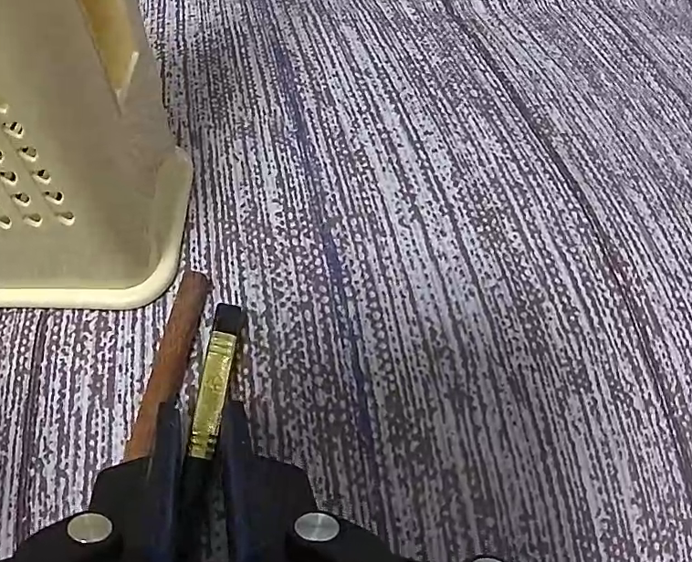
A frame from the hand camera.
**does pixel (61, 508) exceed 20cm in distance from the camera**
No.

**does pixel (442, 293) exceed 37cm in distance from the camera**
No.

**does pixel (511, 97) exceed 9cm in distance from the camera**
Yes.

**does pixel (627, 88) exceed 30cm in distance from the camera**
No.

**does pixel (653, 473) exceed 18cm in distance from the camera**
No.

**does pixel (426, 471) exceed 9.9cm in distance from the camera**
Yes.

